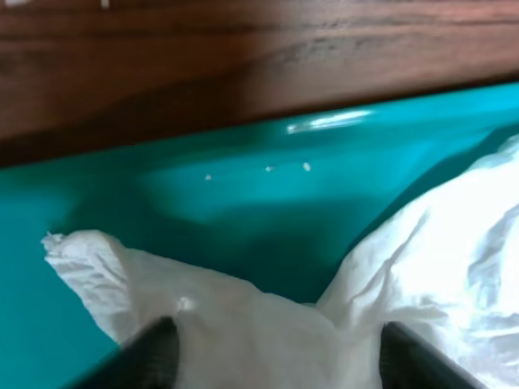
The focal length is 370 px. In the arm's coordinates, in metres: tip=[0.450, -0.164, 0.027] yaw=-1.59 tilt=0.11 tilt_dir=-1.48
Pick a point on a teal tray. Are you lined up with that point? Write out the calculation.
Teal tray: pixel (185, 194)
Where the gripper would land: (268, 272)
Error right in the image ≈ -0.025 m
Error up in the image ≈ 0.029 m
Image right, in the arm's axes = (cos(yaw), sin(yaw)) = (cos(-1.59), sin(-1.59)) = (-0.019, -1.000)
Image up, in the arm's axes = (-sin(yaw), cos(yaw)) = (1.000, -0.019)
Move = error right × image right + error up × image up = -0.025 × (-0.019, -1.000) + 0.029 × (1.000, -0.019) = (0.029, 0.024) m
Goal = tip + move = (0.450, -0.164) + (0.029, 0.024) = (0.479, -0.140) m
Distance to move = √(0.029² + 0.024²) = 0.038 m
Lined up (within 0.02 m)? 0.038 ≥ 0.02, so no
